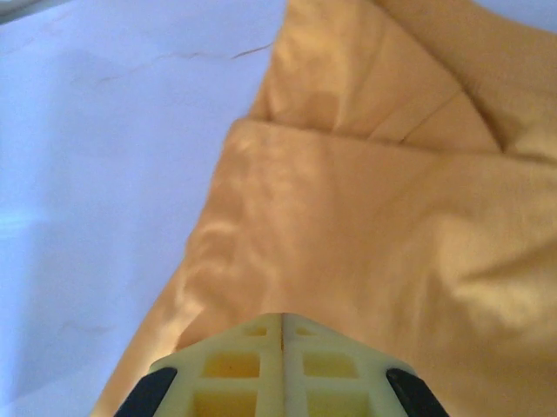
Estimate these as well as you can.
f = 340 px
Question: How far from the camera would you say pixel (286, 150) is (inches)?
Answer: 7.7 inches.

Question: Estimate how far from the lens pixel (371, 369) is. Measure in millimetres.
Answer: 64 millimetres.

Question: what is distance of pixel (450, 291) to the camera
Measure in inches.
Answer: 6.2 inches.

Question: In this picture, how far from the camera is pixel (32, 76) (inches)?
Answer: 12.9 inches.

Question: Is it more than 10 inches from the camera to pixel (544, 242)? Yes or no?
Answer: No.

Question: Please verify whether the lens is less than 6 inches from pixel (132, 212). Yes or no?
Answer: No.

